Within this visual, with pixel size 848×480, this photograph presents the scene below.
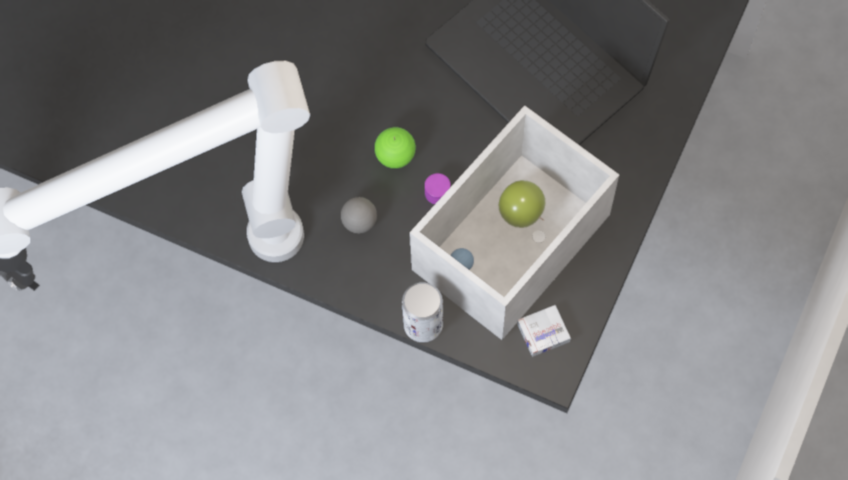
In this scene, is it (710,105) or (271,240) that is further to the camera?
(710,105)

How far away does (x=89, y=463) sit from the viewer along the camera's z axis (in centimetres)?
354.0

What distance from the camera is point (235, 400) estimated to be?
358.8cm

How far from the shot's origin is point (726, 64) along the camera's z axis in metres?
3.876

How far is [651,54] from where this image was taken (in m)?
2.905

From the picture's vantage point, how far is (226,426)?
3566 mm

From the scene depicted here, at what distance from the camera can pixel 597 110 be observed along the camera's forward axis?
2.973 meters

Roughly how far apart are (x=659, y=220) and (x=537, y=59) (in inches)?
32.95

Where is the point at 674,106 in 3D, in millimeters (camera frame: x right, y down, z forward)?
(450, -240, 2988)

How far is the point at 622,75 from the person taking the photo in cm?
299.9

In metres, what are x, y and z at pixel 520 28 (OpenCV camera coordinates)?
(0.176, -0.386, 3.037)

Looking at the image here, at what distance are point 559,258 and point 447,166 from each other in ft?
0.965

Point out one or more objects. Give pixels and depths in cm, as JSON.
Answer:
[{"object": "can", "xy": [422, 312], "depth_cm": 271.8}, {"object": "cylinder", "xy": [436, 187], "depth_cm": 289.7}]

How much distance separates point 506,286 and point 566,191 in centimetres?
20.8

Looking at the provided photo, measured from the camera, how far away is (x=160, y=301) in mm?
3675

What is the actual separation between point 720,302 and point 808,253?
0.765 feet

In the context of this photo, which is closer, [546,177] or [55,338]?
[546,177]

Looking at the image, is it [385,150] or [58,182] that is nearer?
[58,182]
